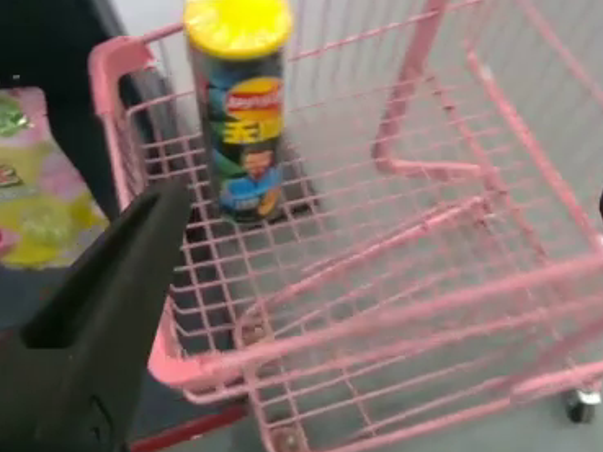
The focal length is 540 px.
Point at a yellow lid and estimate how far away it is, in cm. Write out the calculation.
Position in the image: (239, 15)
Opposite edges: (183, 21), (291, 21)
Size in the image = 291 − 183 = 108 px
Real size ≈ 6.8 cm
Distance = focal length × real size / size in the image = 540 × 6.8 / 108 = 34.0 cm
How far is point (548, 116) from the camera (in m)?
1.37
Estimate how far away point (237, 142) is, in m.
0.41
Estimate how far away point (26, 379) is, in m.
0.07
